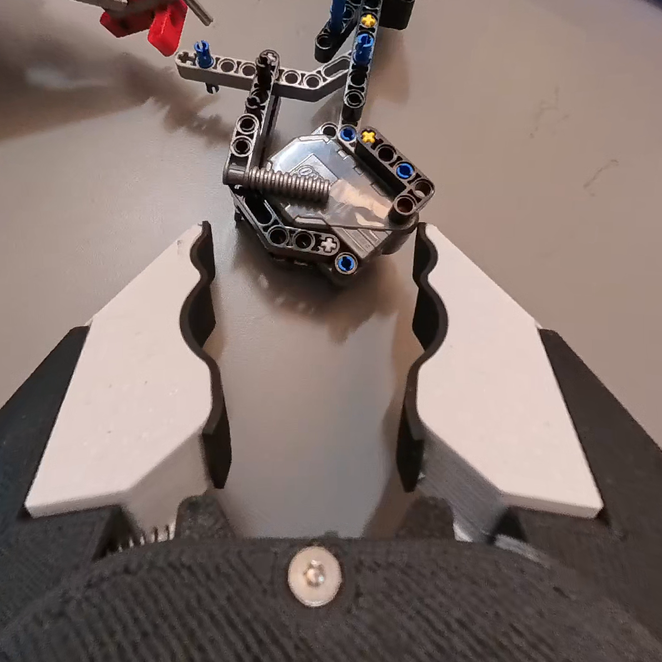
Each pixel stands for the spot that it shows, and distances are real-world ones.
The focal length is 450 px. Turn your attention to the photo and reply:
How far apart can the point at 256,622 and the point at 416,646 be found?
1.6 centimetres

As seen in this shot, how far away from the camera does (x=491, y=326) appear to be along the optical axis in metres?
0.09

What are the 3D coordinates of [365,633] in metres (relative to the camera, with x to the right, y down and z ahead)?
(0.003, 0.030, 0.051)

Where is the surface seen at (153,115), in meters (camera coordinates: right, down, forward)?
(-0.073, -0.090, 0.169)

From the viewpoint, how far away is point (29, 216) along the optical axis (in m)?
0.15

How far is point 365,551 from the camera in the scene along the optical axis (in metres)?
0.06

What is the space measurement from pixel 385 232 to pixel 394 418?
0.217ft

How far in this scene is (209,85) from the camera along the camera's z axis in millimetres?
158

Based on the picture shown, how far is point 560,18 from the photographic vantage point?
234 millimetres

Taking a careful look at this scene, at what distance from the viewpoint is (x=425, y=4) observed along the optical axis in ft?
0.71

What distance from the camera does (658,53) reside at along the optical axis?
243mm

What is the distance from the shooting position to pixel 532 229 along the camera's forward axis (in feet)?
0.64

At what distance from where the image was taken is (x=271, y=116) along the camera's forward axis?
0.15 metres

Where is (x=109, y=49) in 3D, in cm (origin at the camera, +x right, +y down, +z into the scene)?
(-9.5, -12.2, 17.1)

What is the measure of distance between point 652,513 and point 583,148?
0.20 m
